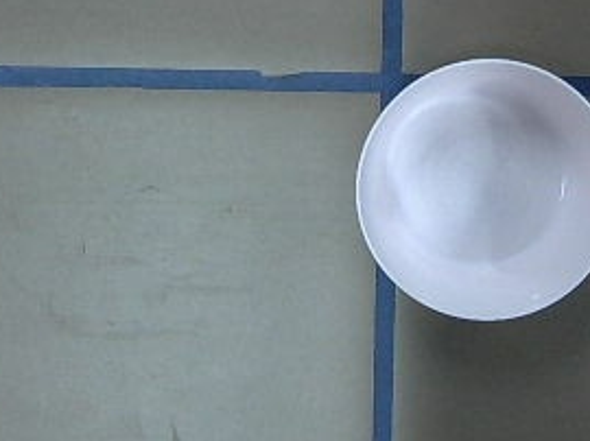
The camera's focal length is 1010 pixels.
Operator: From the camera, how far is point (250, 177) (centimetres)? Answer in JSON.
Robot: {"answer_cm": 50.5}
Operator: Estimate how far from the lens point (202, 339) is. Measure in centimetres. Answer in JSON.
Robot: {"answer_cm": 52.1}
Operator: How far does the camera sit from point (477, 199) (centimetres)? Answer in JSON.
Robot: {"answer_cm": 49.6}
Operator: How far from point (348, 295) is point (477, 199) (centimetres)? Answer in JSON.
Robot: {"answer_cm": 8.0}
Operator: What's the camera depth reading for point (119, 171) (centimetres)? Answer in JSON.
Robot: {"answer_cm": 50.9}
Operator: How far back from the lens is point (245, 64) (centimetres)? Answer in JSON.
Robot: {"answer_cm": 49.5}
